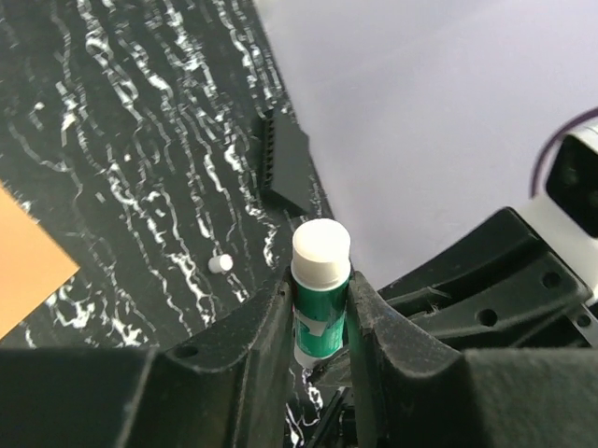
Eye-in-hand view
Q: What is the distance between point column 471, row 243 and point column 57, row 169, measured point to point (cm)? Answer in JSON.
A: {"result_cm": 36.2}
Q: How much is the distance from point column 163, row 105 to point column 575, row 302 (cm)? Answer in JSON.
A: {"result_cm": 48.0}
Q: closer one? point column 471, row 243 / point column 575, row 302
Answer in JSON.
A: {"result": "point column 575, row 302"}
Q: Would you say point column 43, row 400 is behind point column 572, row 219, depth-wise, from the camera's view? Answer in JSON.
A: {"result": false}
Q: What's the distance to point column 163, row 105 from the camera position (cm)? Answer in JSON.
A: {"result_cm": 50.8}
